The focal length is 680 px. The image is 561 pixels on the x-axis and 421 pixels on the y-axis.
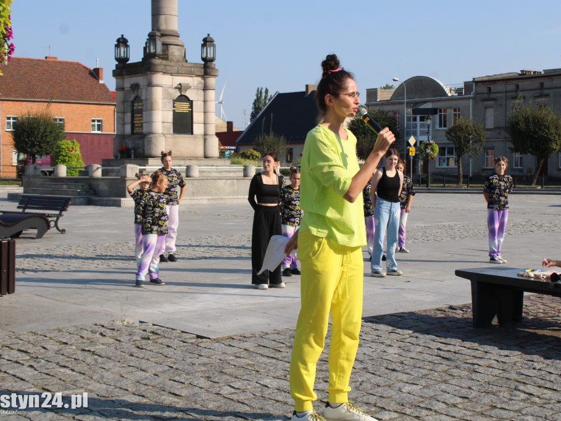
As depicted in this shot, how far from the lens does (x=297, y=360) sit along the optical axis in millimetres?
3972

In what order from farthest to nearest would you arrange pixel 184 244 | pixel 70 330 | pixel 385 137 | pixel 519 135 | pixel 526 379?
pixel 519 135, pixel 184 244, pixel 70 330, pixel 526 379, pixel 385 137

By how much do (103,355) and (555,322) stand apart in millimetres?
4393

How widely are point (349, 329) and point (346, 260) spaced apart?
414 mm

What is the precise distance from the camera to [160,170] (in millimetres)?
11940

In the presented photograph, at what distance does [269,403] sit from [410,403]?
922mm

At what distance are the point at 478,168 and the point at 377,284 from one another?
55.3 m

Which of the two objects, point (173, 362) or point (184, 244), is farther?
point (184, 244)

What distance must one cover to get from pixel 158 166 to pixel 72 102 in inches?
1699

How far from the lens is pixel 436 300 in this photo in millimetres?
8117

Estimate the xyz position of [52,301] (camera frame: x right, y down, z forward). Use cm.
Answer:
(-268, 107, 807)

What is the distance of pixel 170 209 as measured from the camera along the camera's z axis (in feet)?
39.5

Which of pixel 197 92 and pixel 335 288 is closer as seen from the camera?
pixel 335 288

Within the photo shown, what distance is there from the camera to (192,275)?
10.1 metres

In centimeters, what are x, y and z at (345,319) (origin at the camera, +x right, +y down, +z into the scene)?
(39, 65, 409)

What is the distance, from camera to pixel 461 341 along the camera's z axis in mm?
6115

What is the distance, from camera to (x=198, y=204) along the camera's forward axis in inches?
1002

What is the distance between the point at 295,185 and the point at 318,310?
6084 millimetres

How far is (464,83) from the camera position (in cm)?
6289

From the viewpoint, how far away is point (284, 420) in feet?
13.7

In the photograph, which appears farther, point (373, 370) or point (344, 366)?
point (373, 370)

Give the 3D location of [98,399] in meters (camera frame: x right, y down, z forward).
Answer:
(-1.21, 1.25, 4.55)

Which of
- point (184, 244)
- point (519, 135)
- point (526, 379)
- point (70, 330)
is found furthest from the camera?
point (519, 135)
